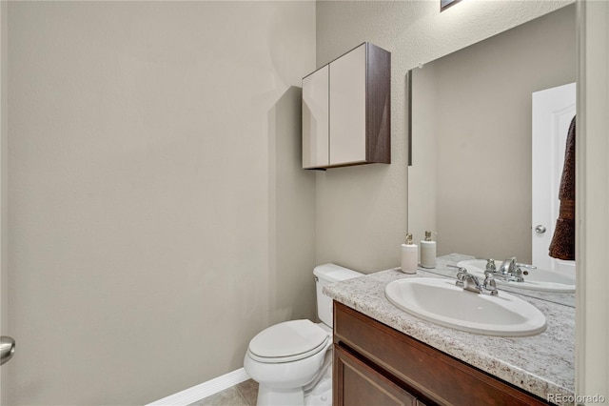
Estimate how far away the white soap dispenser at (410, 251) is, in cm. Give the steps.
Edges: (410, 233), (408, 274)
Physical span ≈ 19.8 cm
Span in the image = √((410 − 408)² + (274 − 233)²) = 41 px
Focal length ≈ 260 px
Depth = focal length × physical span / span in the image = 260 × 19.8 / 41 = 125.6 cm
